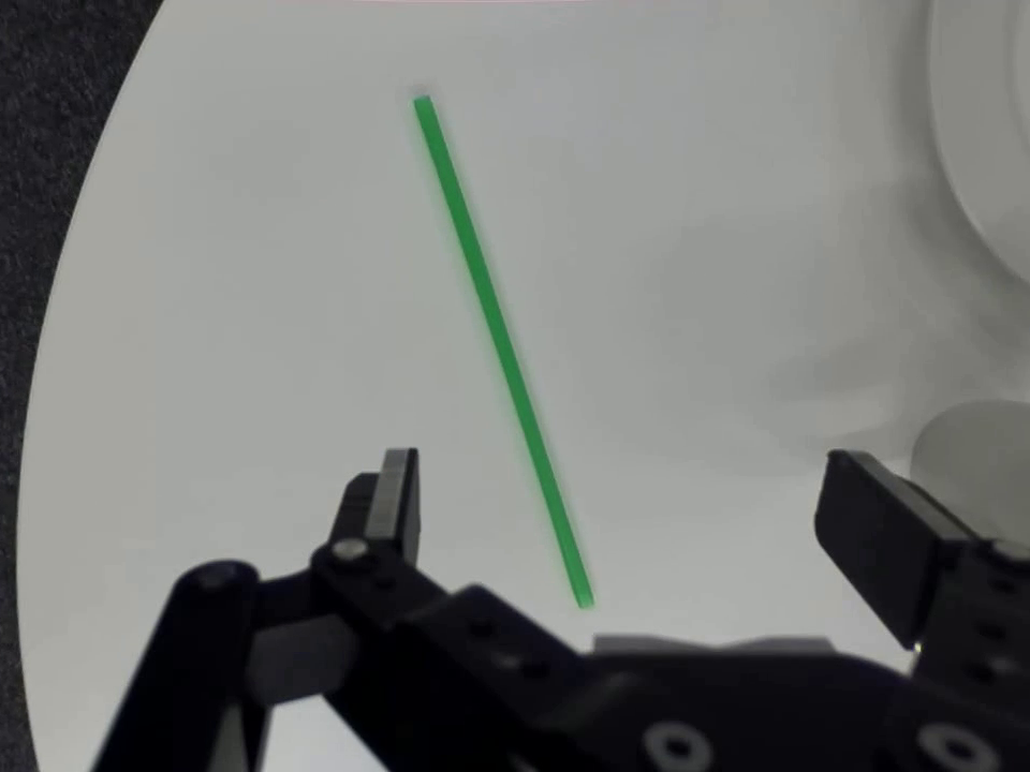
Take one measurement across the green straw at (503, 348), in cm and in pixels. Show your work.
Real size ≈ 25.3 cm
Edges: (421, 97), (588, 607)
Size in pixels = √((588 - 421)² + (607 - 97)²) = 537 px
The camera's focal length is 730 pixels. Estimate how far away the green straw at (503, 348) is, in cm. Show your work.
Distance = focal length · real size / size in pixels = 730 · 25.3 / 537 = 34.4 cm
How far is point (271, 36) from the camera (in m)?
0.32
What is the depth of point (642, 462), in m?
0.35
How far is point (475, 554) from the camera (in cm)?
36.0
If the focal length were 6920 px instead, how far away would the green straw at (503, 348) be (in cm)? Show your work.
Distance = focal length · real size / size in pixels = 6920 · 25.3 / 537 = 326.0 cm
